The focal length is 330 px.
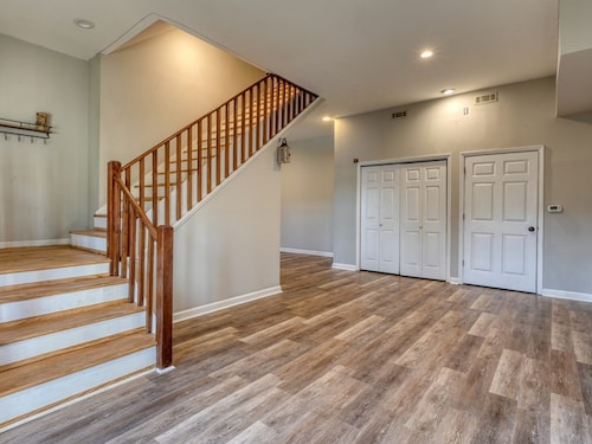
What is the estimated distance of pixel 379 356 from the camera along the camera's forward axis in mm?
2912

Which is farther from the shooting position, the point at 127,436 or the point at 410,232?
the point at 410,232

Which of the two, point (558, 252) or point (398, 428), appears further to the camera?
point (558, 252)

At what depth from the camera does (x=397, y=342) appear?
10.6ft

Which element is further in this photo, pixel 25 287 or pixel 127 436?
pixel 25 287

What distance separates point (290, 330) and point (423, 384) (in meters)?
1.31

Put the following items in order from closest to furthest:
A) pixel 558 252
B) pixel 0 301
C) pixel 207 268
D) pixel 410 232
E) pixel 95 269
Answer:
pixel 0 301 < pixel 95 269 < pixel 207 268 < pixel 558 252 < pixel 410 232

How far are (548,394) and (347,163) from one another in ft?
16.2

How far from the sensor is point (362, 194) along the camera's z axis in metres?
6.62

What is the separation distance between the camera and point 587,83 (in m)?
3.67

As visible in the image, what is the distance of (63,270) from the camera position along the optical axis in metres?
2.70

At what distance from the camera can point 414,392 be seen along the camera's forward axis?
240 cm

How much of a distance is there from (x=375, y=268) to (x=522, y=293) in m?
2.21

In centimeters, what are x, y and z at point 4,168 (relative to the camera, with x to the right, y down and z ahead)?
(-339, -62, 353)

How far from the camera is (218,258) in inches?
159

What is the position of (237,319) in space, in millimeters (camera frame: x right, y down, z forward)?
(-670, 1081, 3714)

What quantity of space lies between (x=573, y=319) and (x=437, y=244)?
2.03 metres

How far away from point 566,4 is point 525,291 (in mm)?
3803

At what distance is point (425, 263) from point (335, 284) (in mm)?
1693

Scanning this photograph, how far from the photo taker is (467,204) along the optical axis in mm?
5574

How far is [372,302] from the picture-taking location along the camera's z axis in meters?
4.53

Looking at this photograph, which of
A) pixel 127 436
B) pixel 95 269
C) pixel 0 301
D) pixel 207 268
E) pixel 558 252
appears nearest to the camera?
pixel 127 436

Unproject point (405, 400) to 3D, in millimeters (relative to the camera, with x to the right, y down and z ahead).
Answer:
(699, 1161, 2295)
